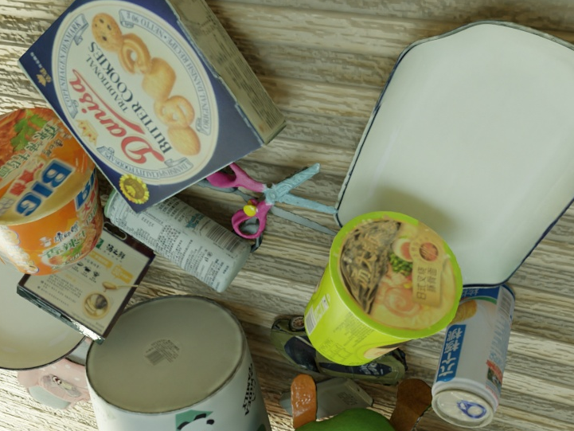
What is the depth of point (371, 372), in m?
0.786
